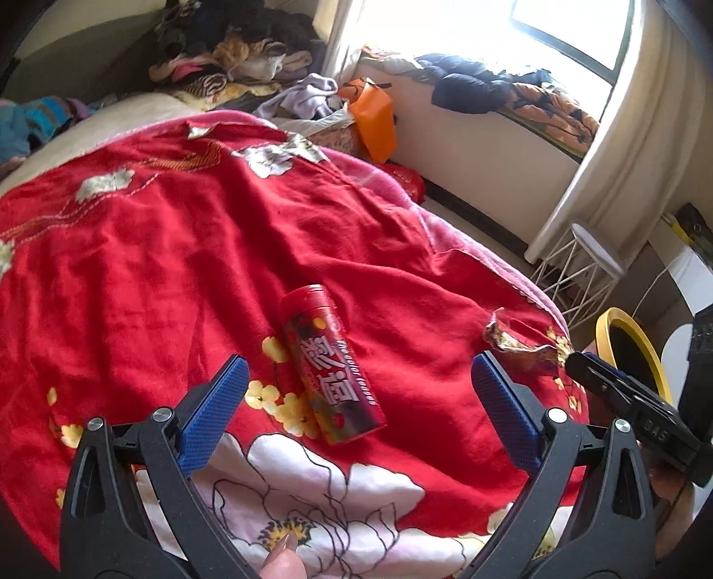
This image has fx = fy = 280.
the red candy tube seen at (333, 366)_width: 3.1 centimetres
